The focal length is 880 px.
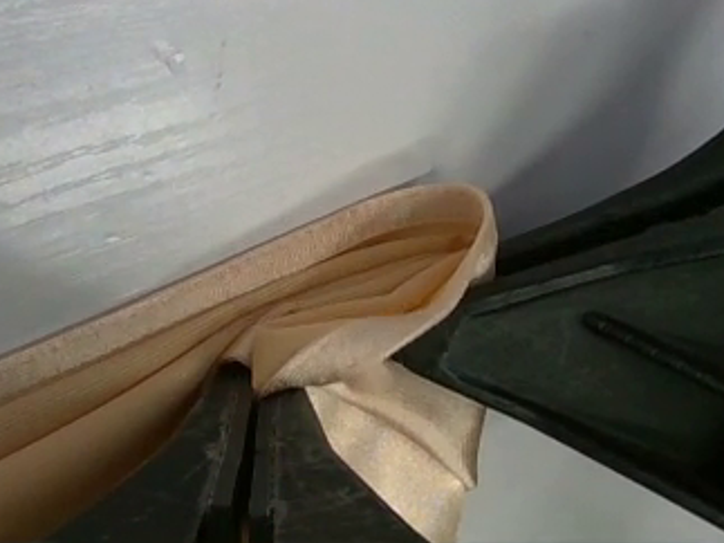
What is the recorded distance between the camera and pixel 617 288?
0.164m

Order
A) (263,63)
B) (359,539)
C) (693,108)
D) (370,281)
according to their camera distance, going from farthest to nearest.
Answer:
(693,108) > (370,281) > (263,63) > (359,539)

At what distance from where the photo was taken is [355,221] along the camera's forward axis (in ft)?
0.525

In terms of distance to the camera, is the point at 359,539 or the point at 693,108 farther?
the point at 693,108

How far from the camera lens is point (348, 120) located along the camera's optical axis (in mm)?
155

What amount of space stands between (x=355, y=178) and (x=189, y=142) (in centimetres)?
3.9

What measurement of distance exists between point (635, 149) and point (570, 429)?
0.319 feet

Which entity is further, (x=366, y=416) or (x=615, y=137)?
(x=615, y=137)

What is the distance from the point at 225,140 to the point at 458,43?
5.6 centimetres

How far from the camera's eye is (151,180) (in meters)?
0.128

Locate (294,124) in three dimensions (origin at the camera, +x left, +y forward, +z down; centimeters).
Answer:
(1.1, 14.6, -2.4)

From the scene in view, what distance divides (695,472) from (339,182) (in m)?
0.090

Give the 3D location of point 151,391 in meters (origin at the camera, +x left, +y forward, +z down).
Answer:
(0.034, 0.137, 0.019)

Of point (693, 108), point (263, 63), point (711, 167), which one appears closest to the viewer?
point (263, 63)

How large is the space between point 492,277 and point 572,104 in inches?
2.21

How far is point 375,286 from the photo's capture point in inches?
6.28

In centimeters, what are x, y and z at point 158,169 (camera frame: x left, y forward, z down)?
(3.0, 12.9, -1.5)

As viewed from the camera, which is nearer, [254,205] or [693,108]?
[254,205]

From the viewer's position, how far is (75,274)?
4.89 inches

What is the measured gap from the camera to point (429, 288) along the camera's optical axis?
160 mm

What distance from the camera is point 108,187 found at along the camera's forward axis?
0.123 m

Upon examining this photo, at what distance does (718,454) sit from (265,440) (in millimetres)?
108

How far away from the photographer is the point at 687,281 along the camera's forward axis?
165 mm
